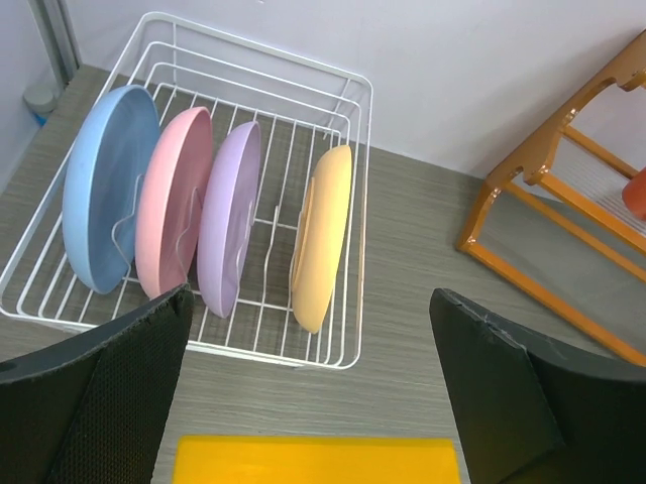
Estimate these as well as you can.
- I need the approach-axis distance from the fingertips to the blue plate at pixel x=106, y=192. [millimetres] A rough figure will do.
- about 187 mm
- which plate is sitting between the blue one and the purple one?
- the pink plate is between the blue and purple plates.
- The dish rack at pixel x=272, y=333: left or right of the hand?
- left
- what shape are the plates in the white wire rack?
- round and flat
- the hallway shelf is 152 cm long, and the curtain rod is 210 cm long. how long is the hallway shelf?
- the hallway shelf is 152 cm long.
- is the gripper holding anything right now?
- no, nothing
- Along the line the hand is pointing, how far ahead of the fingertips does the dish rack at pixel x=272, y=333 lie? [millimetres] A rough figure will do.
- about 137 mm
